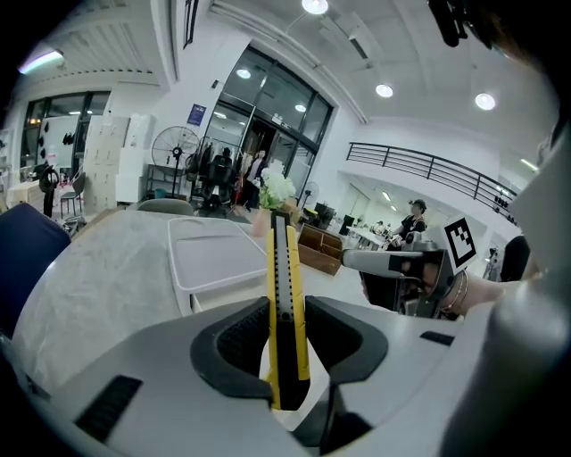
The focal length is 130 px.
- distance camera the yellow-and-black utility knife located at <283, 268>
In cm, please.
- It's roughly 10.8 cm from the lens.
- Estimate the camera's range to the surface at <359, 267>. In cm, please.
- Roughly 15.8 cm.
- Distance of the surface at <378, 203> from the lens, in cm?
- 523.5 cm from the camera.
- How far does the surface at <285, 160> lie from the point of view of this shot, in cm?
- Approximately 398.1 cm.
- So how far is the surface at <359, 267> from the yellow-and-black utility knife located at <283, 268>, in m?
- Just about 0.112 m.
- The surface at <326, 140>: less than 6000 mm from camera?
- Yes.
